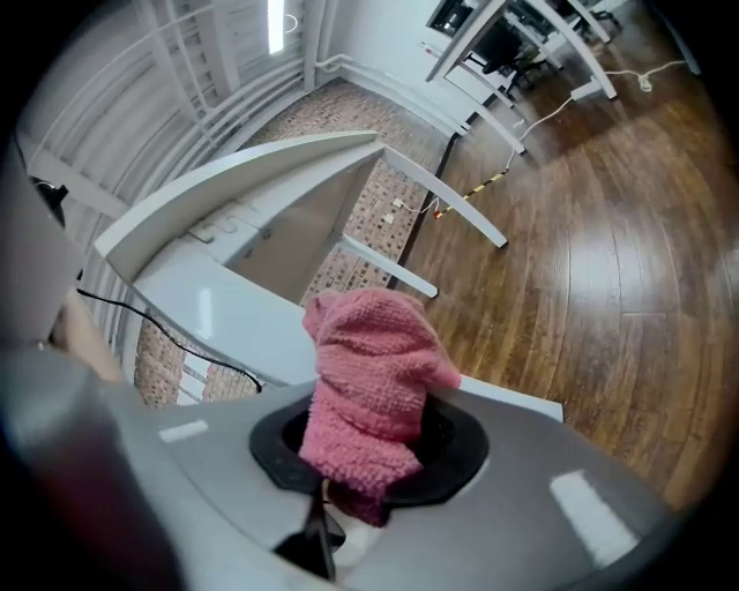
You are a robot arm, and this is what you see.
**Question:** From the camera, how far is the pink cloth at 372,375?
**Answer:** It's about 0.07m away.

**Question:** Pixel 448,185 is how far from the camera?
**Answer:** I'd estimate 1.77m.

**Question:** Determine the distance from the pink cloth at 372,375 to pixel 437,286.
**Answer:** Straight line: 1.14m.

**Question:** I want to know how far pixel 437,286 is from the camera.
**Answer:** It's about 1.13m away.

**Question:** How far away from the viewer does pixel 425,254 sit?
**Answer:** About 1.54m from the camera.

